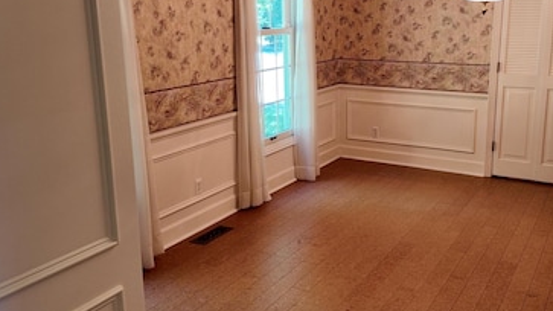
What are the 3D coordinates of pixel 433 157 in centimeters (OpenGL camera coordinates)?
(176, -3, -600)

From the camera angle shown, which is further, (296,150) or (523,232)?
(296,150)

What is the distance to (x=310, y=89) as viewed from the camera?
17.9 ft

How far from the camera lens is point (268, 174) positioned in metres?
5.37

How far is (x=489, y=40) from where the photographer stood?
5.35m

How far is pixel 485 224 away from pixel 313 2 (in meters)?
2.68

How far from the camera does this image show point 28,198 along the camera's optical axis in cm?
151

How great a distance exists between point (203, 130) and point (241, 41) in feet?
2.68

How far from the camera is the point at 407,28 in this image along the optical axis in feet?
19.0

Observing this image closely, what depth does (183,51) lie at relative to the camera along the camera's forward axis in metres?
4.17

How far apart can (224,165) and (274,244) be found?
0.92 m

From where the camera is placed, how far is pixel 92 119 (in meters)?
1.66

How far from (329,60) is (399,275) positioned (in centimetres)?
310

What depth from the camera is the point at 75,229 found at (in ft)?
5.44

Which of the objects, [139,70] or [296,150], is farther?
[296,150]

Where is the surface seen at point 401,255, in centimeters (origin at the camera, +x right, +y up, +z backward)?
(91, -72, -396)

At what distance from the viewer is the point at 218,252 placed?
13.5 ft

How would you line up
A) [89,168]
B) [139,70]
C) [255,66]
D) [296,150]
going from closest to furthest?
[89,168] → [139,70] → [255,66] → [296,150]

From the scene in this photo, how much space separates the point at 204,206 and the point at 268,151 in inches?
39.2

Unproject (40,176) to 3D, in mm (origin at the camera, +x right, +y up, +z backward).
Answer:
(-621, -52, -1527)

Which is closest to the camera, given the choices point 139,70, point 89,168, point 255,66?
point 89,168

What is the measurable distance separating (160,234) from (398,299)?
177 centimetres
